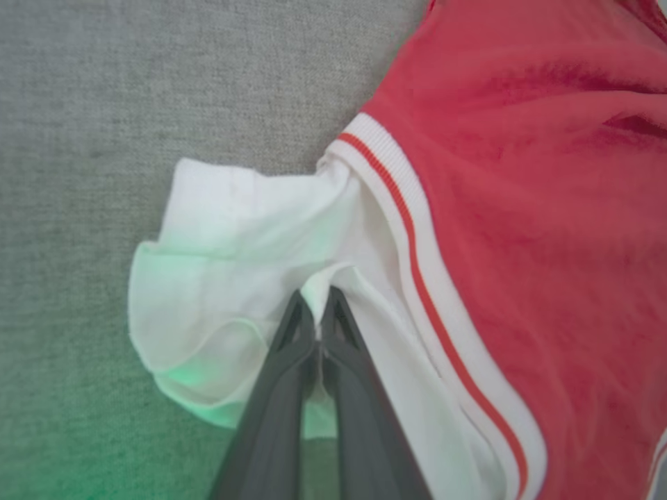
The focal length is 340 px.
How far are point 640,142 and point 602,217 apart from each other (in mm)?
50

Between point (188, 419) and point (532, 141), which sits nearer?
point (188, 419)

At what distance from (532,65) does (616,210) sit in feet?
0.221

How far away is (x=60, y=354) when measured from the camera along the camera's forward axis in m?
0.075

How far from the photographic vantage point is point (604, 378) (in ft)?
0.402

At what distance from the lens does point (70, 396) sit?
75 millimetres

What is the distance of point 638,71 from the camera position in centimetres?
14.3

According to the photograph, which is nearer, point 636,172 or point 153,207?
point 153,207

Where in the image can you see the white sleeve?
(228, 244)

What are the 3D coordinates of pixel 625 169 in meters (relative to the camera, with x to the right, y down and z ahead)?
(0.125, -0.034, 0.143)

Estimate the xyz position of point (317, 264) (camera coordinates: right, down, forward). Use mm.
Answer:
(-4, 4, 93)

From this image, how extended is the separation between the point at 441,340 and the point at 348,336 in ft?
0.113

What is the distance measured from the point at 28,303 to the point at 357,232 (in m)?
0.082

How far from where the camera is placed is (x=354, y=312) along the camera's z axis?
9.1 centimetres

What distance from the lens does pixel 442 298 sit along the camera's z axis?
100 millimetres

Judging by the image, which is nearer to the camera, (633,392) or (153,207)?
(153,207)

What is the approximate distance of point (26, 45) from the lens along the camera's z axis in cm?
8.1

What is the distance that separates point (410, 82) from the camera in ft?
0.366
